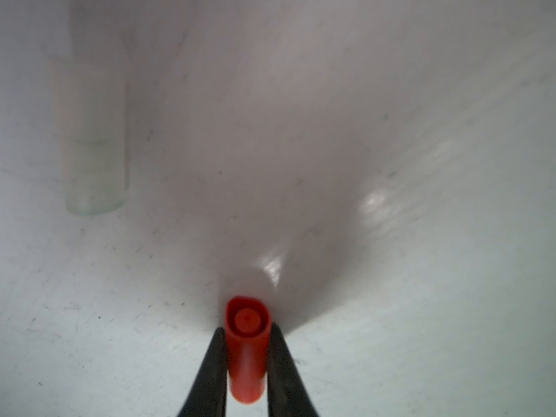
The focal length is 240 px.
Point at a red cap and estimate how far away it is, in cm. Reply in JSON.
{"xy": [247, 314], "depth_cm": 8.4}
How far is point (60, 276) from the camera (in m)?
0.094
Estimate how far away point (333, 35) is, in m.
0.048
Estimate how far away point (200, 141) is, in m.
0.062
